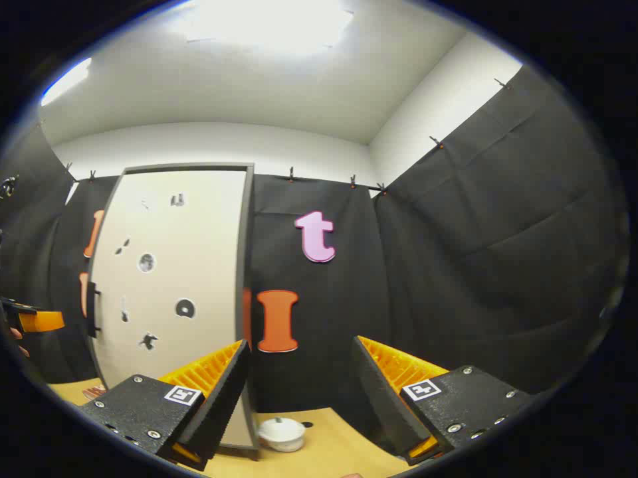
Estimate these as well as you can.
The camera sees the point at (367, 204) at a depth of 1.139 m.
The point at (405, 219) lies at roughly 0.929 m from the camera.
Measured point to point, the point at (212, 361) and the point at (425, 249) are 0.856 m apart.
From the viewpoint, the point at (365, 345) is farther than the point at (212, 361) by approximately 0.034 m.
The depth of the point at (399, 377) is 0.081 m.
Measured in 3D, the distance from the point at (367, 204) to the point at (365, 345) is 1.083 m.
